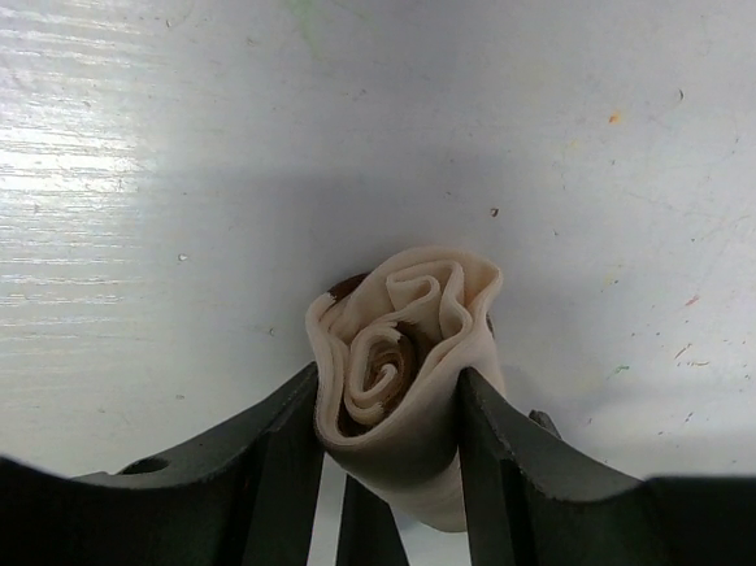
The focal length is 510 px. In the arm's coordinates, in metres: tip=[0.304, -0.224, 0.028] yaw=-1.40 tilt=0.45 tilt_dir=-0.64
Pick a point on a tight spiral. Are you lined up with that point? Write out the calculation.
Tight spiral: pixel (404, 343)
Where the gripper would land: (393, 375)
Offset right in the picture ~ 0.003 m
Offset up in the picture ~ 0.012 m
Picture right, in the arm's axes = (cos(yaw), sin(yaw)) = (cos(-1.40), sin(-1.40)) = (0.170, -0.985)
Picture up, in the arm's axes = (-sin(yaw), cos(yaw)) = (0.985, 0.170)
Move = offset right * picture right + offset up * picture up = 0.003 * (0.170, -0.985) + 0.012 * (0.985, 0.170) = (0.012, -0.001) m
Goal = tip + move = (0.304, -0.224) + (0.012, -0.001) = (0.316, -0.225) m
Length of the move = sqrt(0.012**2 + (-0.001)**2) = 0.012 m
Lined up (within 0.02 m)? 0.012 < 0.02, so yes
